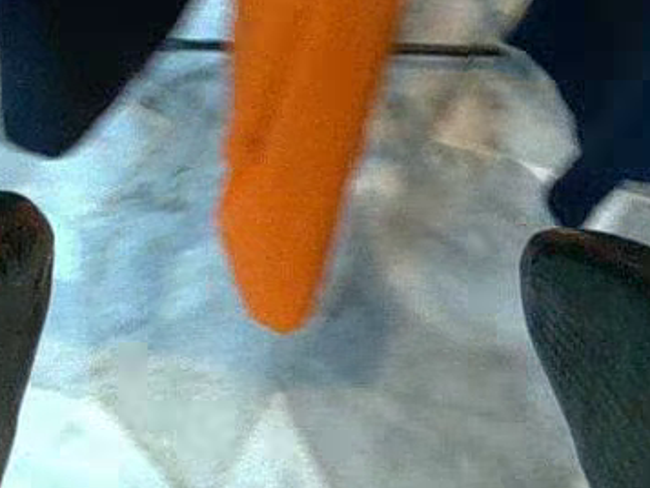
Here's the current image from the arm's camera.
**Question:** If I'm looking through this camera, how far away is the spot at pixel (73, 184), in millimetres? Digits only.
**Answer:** 863

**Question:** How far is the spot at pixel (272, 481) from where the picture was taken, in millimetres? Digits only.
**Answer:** 728

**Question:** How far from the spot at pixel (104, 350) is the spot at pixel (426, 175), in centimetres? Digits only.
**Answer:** 45.3

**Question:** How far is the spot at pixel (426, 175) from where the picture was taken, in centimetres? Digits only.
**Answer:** 94.9

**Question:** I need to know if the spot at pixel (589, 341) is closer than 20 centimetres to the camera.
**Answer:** yes

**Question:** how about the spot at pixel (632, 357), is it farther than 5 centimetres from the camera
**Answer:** yes

